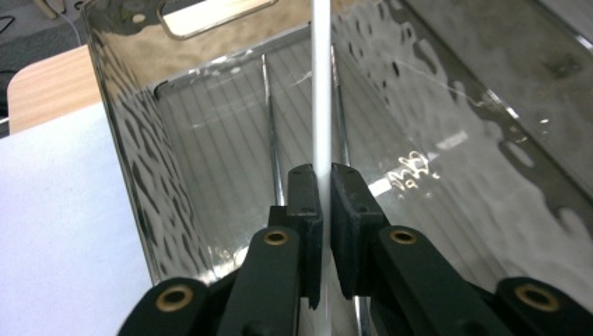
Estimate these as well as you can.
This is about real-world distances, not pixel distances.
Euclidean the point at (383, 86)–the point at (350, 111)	2.8 centimetres
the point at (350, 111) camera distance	21.3 centimetres
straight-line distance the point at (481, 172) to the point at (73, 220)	24.5 centimetres
